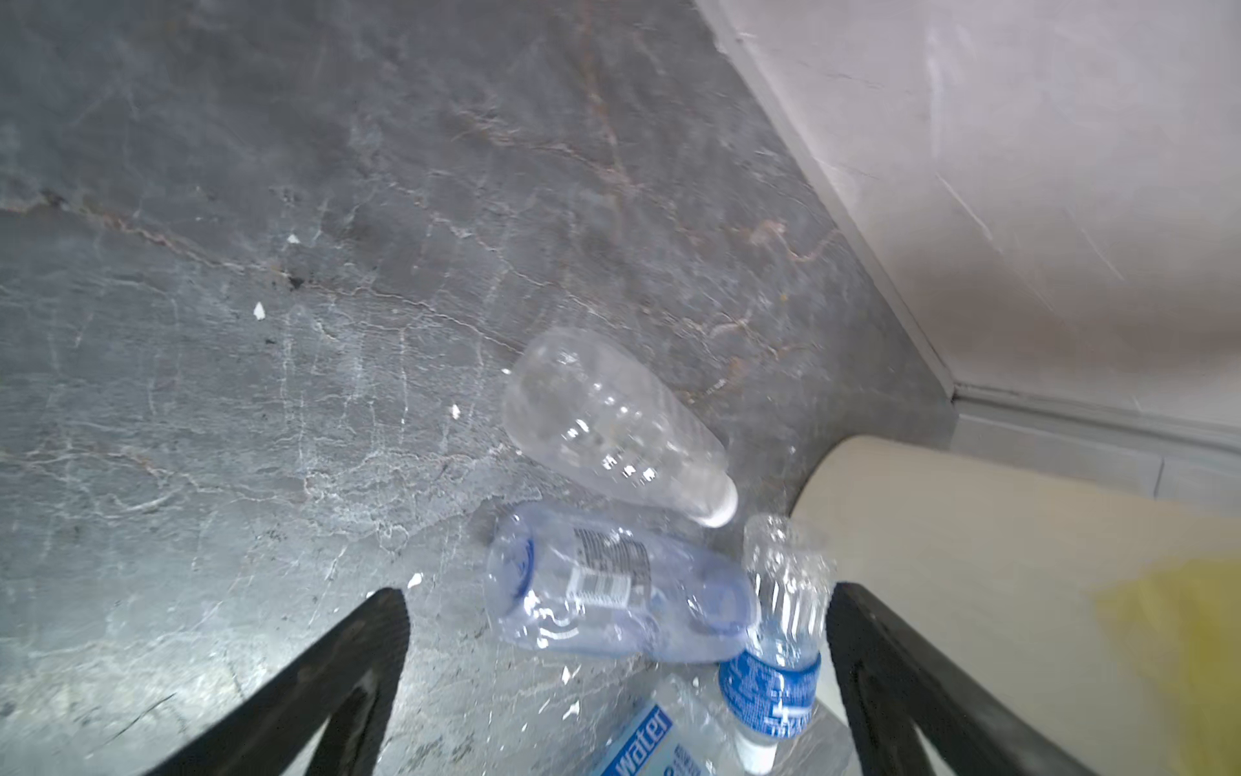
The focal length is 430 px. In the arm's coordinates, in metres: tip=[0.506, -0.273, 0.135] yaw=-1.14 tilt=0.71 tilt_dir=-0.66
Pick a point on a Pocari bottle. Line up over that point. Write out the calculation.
Pocari bottle: pixel (592, 586)
Going straight down, the gripper lands at: (449, 458)
Error right in the image ≈ 0.038 m
Error up in the image ≈ -0.043 m
Image right, in the arm's axes = (cos(yaw), sin(yaw)) = (cos(-1.14), sin(-1.14)) = (0.418, -0.909)
Image up, in the arm's axes = (-sin(yaw), cos(yaw)) = (0.909, 0.418)
Move = error right × image right + error up × image up = 0.038 × (0.418, -0.909) + (-0.043) × (0.909, 0.418) = (-0.023, -0.053) m
Target = tip + move = (0.506, -0.273) + (-0.023, -0.053) = (0.483, -0.326) m
Length of the move = √((-0.023)² + (-0.053)²) = 0.058 m
Lined up already (within 0.02 m)? 0.058 ≥ 0.02, so no
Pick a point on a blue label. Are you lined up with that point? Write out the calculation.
Blue label: pixel (769, 693)
Going straight down, the gripper lands at: (449, 458)
Error right in the image ≈ 0.176 m
Error up in the image ≈ -0.173 m
Image right, in the arm's axes = (cos(yaw), sin(yaw)) = (cos(-1.14), sin(-1.14)) = (0.418, -0.909)
Image up, in the arm's axes = (-sin(yaw), cos(yaw)) = (0.909, 0.418)
Move = error right × image right + error up × image up = 0.176 × (0.418, -0.909) + (-0.173) × (0.909, 0.418) = (-0.084, -0.232) m
Target = tip + move = (0.506, -0.273) + (-0.084, -0.232) = (0.422, -0.505) m
Length of the move = √((-0.084)² + (-0.232)²) = 0.247 m
Lined up (within 0.02 m)? 0.247 ≥ 0.02, so no
